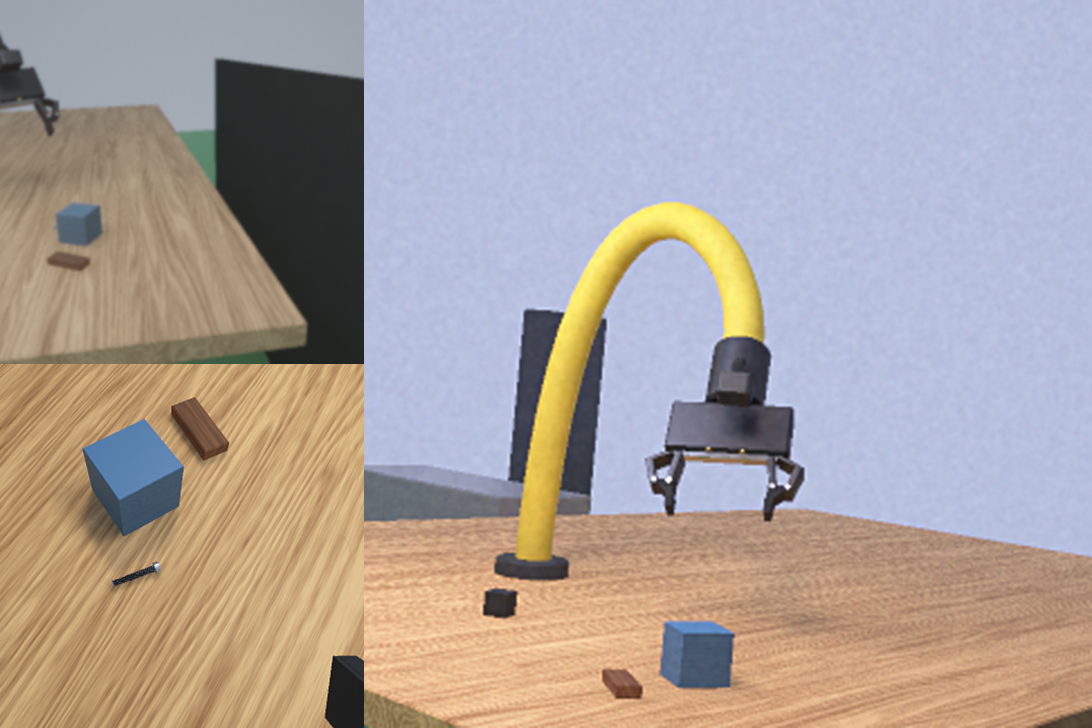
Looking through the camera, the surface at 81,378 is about 13.0 in away.
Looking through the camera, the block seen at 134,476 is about 9.1 in away.
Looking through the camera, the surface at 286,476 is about 11.7 in away.
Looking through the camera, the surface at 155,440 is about 9.6 in away.
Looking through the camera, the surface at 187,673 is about 8.9 in away.
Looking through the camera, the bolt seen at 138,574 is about 9.7 in away.
